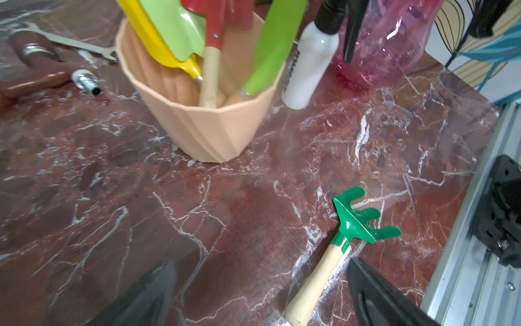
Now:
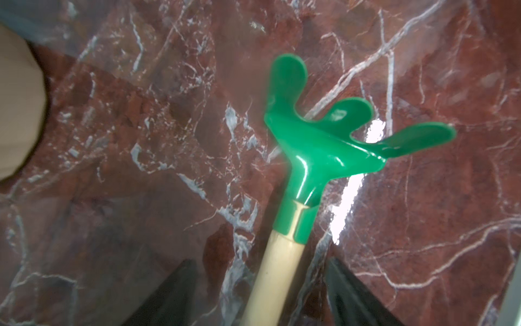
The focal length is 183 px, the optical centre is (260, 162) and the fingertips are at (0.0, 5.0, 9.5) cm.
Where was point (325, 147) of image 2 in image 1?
[354, 224]
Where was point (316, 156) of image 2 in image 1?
[350, 225]
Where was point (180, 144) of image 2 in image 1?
[295, 190]
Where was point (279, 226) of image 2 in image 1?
[336, 243]
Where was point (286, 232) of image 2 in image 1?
[339, 245]
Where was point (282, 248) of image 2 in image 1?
[336, 251]
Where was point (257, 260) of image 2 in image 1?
[315, 257]
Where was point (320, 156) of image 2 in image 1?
[351, 226]
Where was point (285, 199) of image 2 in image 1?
[339, 234]
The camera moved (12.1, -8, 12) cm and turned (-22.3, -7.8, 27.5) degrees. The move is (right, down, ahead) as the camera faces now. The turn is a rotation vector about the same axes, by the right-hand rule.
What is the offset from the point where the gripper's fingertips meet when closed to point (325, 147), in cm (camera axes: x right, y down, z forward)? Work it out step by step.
In image 1: (354, 224)
Lens distortion: small
With the camera's turn undone = (354, 224) rotated by (22.3, 7.8, -27.5) degrees = (389, 95)
Parallax in x = 389 - 325 = 64 px
Pixels from centre = 389 - 260 = 129 px
Depth = (focal length * move right - pixels from centre * move ahead) / parallax = (183 * 12.1 - 129 * 12) / 64 = (2214.3 - 1548) / 64 = 666.3 / 64 = 10.4 cm
Right of the camera = (x - centre x) * depth / focal length = (325 - 260) * 10.4 / 183 = 3.7 cm
Down from the camera = (y - centre y) * depth / focal length = (147 - 162) * 10.4 / 183 = -0.9 cm
Offset = (right, down, depth) - fingertips = (3.7, -0.9, 10.4) - (0.0, 5.0, 9.5) = (3.7, -5.9, 0.9) cm
Would closing now pinch that exact spot? no
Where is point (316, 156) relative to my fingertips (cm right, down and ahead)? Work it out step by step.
In image 1: (350, 225)
Lens distortion: small
With the camera's turn undone = (350, 225) rotated by (22.3, 7.8, -27.5) degrees = (385, 98)
Parallax in x = 385 - 316 = 69 px
Pixels from centre = 385 - 260 = 125 px
Depth = (focal length * move right - pixels from centre * move ahead) / parallax = (183 * 12.1 - 125 * 12) / 69 = (2214.3 - 1500) / 69 = 714.3 / 69 = 10.4 cm
Right of the camera = (x - centre x) * depth / focal length = (316 - 260) * 10.4 / 183 = 3.2 cm
Down from the camera = (y - centre y) * depth / focal length = (156 - 162) * 10.4 / 183 = -0.3 cm
Offset = (right, down, depth) - fingertips = (3.2, -0.3, 10.4) - (0.0, 5.0, 9.5) = (3.2, -5.3, 0.9) cm
Would closing now pinch that exact spot? no
